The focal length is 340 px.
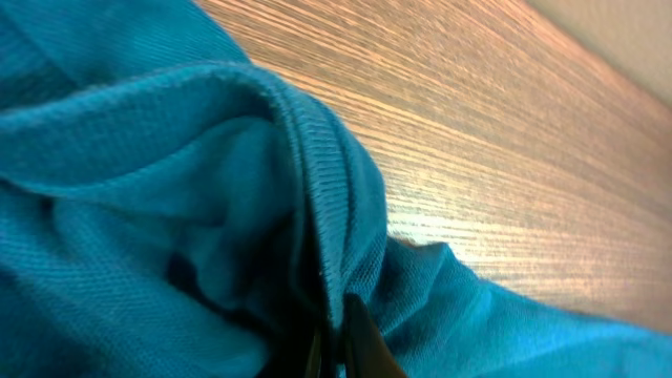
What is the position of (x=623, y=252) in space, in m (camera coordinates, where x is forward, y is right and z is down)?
(0.244, 0.207, 0.045)

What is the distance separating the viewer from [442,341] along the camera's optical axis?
124mm

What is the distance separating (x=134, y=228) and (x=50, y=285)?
0.061ft

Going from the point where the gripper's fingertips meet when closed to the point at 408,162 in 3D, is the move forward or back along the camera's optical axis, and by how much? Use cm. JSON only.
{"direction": "forward", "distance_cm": 4.4}

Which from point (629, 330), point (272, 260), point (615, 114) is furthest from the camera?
point (615, 114)

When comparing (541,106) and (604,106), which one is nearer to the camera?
(541,106)

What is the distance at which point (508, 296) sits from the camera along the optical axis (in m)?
0.159

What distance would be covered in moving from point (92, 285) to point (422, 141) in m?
0.121

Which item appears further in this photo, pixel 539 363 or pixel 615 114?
pixel 615 114

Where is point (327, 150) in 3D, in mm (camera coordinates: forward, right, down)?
(87, -3, -10)

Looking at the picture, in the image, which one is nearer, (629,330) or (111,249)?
(111,249)

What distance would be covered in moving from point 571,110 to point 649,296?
0.165 m

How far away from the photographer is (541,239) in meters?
0.187

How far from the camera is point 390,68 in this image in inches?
5.48

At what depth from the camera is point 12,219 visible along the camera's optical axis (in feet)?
0.215

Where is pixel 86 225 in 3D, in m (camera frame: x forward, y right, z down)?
(0.072, -0.054, 0.008)

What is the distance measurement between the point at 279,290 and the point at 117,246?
42 millimetres

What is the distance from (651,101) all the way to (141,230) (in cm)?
41.7

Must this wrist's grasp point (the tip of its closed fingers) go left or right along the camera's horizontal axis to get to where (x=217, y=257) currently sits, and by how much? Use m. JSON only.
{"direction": "left", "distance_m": 0.031}

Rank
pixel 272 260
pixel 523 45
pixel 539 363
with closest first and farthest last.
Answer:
pixel 272 260 → pixel 539 363 → pixel 523 45

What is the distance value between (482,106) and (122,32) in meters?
0.153

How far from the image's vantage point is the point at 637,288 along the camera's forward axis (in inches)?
9.88

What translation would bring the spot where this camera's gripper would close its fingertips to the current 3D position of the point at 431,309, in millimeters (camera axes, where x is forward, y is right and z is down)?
(29, 35, 10)

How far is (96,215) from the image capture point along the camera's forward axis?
0.074 m

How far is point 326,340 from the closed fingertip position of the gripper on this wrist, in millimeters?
16

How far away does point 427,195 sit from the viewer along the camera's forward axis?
143mm

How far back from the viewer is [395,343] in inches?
4.55
